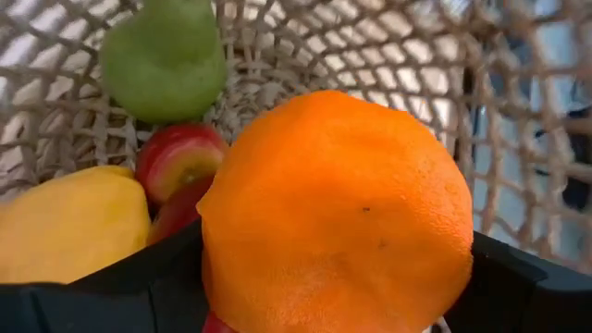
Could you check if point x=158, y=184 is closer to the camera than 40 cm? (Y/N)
Y
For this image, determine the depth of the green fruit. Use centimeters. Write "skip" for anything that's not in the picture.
17.3 cm
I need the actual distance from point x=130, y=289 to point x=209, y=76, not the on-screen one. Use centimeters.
16.6 cm
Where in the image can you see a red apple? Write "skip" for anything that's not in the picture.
x=180, y=157
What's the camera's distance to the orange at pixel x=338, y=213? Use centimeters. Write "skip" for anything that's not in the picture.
6.9 cm
